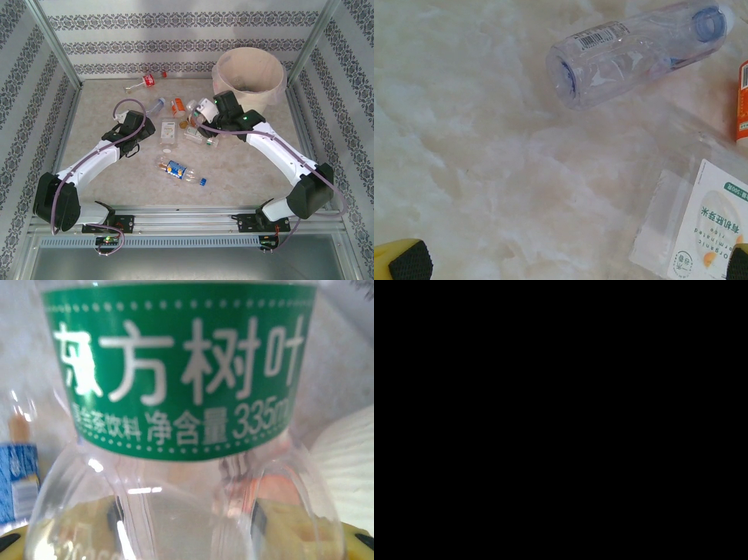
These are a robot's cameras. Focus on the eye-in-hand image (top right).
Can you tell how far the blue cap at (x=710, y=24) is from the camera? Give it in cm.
27.0

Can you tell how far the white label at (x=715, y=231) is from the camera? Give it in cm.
21.0

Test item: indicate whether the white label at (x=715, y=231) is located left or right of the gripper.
right

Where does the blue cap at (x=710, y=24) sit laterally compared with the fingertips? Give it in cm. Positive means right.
11.8

